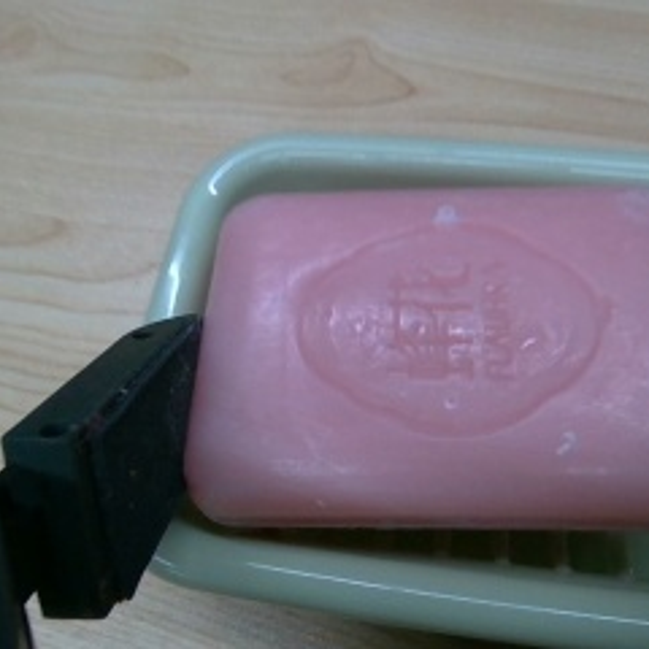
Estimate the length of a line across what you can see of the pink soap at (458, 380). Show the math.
Physical size ~ 5.2 cm
Endpoints: (458, 190), (458, 525)
Apparent size = 525 - 190 = 335 px
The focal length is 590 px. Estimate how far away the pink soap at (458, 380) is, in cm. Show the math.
Depth = focal length * physical size / apparent size = 590 * 5.2 / 335 = 9.2 cm
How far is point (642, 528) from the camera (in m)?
0.081
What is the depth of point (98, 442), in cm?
6.2
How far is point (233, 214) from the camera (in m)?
0.103
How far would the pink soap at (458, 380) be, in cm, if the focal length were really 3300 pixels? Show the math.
Depth = focal length * physical size / apparent size = 3300 * 5.2 / 335 = 51.2 cm
